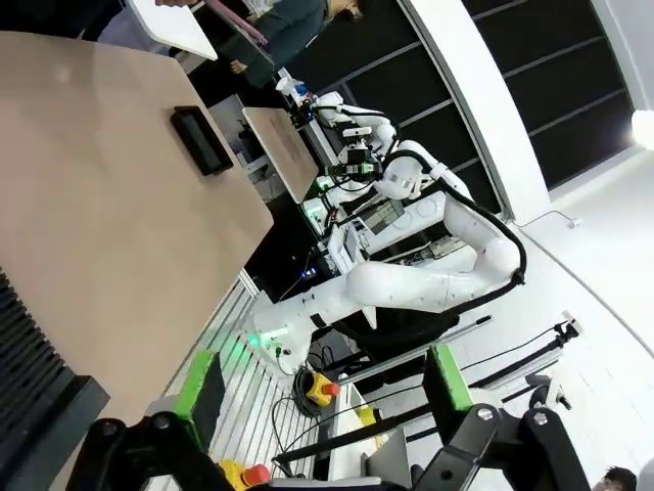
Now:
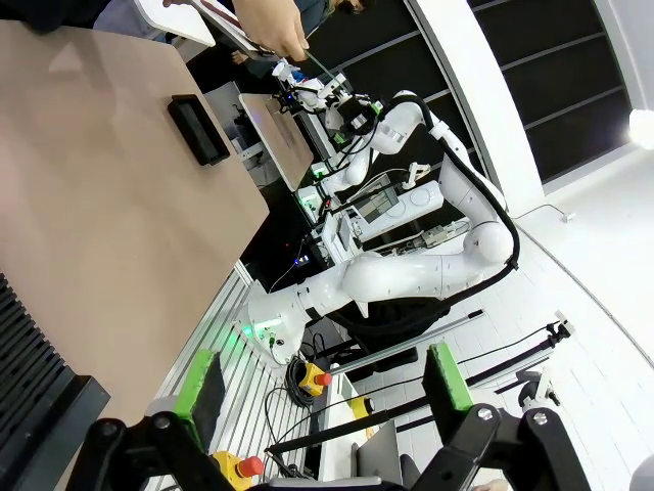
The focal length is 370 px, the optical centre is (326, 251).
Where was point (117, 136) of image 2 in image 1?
[120, 145]
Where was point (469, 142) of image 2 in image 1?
[473, 152]
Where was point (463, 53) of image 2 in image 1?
[465, 62]
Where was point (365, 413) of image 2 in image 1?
[373, 421]
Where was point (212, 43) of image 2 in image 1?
[213, 56]
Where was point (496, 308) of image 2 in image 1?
[503, 313]
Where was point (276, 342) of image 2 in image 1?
[282, 351]
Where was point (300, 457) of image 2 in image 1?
[309, 467]
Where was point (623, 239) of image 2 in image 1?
[631, 242]
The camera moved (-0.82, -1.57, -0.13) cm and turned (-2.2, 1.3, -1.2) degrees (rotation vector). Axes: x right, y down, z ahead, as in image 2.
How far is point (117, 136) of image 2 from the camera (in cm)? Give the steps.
Match in image 1: (120, 145)
Lens distortion: too large to triangulate
Depth ~ 53.5 cm
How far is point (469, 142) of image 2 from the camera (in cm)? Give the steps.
Match in image 1: (473, 152)
Lens distortion: too large to triangulate
Depth ~ 458.4 cm
